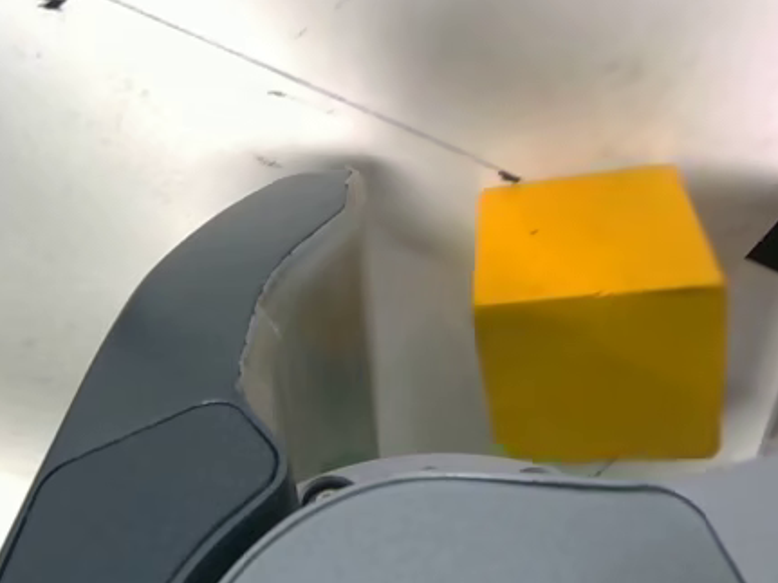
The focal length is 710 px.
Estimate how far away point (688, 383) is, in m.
0.11
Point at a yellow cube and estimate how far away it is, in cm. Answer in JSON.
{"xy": [602, 305], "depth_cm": 10.8}
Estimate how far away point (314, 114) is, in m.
0.15
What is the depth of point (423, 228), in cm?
15.8
